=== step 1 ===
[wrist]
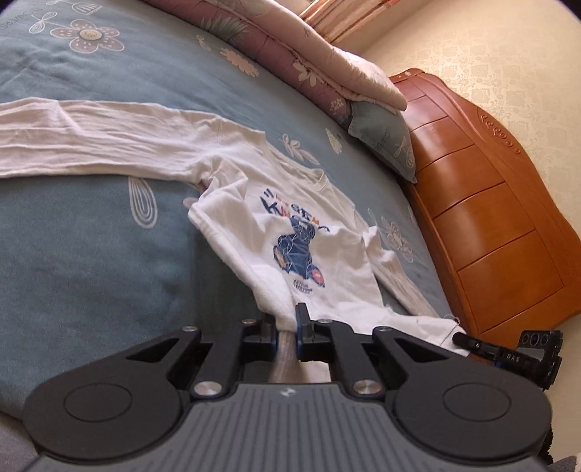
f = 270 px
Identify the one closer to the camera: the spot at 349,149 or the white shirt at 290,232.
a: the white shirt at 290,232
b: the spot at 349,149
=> a
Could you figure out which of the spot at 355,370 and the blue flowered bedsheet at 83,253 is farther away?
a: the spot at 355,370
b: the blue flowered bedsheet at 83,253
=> b
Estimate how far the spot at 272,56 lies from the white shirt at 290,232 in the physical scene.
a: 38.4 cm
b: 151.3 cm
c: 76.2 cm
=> c
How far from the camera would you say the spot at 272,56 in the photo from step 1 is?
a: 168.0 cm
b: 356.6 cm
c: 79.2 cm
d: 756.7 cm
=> c
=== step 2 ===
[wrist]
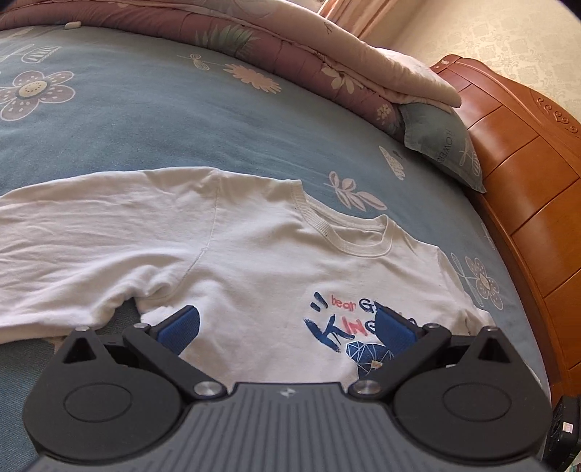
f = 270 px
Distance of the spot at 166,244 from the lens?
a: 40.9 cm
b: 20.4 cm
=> b
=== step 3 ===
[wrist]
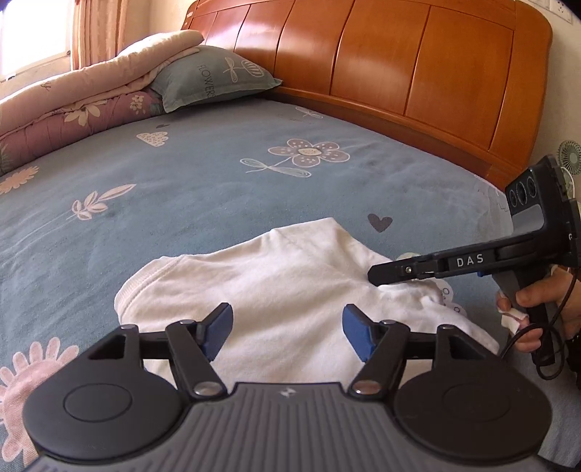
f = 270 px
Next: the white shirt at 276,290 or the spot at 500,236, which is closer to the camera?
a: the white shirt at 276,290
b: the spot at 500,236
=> a
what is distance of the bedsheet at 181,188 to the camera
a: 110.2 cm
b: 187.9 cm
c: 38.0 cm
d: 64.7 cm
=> c
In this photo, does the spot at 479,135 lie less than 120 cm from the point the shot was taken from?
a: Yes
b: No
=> a
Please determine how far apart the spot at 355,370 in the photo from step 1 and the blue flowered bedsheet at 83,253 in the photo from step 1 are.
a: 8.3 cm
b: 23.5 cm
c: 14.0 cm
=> b
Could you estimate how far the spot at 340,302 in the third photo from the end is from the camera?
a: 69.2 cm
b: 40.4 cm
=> b
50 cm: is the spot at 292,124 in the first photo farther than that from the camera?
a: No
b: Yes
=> b
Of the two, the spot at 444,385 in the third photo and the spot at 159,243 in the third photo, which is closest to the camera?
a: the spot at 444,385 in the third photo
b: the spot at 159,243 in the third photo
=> a
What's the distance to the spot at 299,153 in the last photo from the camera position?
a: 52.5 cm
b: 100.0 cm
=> a
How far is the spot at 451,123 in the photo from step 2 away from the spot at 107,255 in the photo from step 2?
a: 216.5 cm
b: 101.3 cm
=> b
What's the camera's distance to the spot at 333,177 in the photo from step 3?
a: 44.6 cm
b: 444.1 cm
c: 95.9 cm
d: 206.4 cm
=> a
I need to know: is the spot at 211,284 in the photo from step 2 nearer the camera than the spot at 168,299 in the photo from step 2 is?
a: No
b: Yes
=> a
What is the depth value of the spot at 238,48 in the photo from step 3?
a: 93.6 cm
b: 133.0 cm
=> a
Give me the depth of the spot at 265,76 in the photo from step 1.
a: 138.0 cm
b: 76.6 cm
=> b
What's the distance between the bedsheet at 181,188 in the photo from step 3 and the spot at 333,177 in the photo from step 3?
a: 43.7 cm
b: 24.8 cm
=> b
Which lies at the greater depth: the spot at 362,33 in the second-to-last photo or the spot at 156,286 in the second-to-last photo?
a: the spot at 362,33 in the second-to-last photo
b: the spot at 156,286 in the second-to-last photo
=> a
